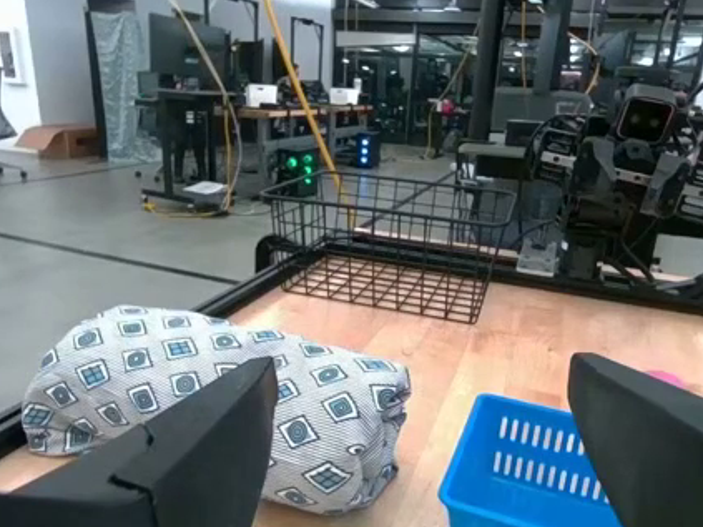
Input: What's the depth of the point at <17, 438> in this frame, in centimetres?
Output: approx. 37 centimetres
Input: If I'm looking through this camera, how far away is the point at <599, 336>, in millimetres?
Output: approx. 581 millimetres
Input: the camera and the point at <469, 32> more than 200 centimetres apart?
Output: yes
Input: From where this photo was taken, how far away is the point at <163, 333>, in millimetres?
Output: approx. 367 millimetres
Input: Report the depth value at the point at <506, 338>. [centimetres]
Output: approx. 57 centimetres
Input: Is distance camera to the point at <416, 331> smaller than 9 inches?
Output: no
